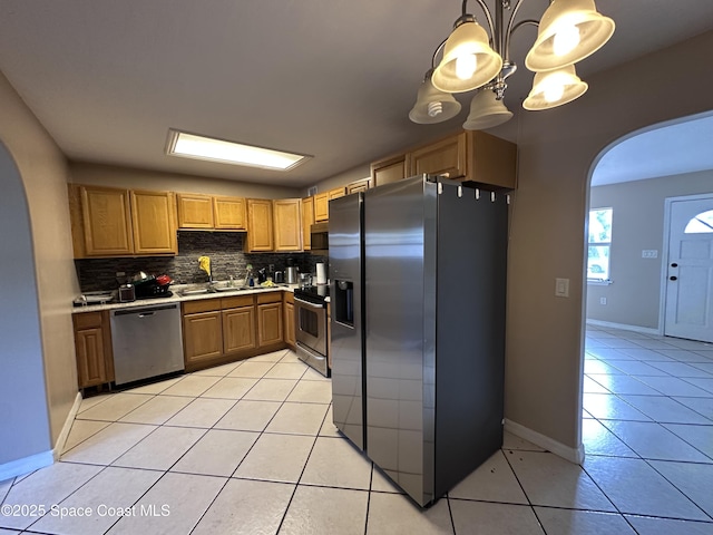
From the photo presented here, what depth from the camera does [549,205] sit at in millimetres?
1976

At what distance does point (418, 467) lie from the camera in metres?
1.57

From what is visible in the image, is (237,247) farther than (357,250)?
Yes

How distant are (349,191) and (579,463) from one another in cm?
305

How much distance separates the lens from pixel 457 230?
161 cm

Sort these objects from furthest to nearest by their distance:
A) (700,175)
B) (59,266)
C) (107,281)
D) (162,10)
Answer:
(700,175), (107,281), (59,266), (162,10)

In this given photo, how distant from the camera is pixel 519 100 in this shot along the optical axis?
209 cm

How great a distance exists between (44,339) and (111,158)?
2.12m

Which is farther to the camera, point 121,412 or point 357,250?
point 121,412

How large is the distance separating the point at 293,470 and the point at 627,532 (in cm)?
180

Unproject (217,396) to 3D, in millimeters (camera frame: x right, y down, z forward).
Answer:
(-1362, 1264, 2846)

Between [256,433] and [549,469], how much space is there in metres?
2.05

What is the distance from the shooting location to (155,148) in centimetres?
287

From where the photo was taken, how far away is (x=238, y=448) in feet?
6.84

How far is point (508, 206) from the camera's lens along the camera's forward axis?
201 cm

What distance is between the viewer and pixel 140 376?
306cm

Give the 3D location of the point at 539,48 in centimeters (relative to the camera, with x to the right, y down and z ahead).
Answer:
(59, -71, 93)

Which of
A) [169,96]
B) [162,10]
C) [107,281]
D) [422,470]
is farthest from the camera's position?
[107,281]

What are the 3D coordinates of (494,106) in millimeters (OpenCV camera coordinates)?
(615, -720, 1296)

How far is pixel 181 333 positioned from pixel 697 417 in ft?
16.0

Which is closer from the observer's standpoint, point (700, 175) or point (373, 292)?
point (373, 292)

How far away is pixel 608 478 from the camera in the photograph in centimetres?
177

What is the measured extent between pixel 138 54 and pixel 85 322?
2.57 metres
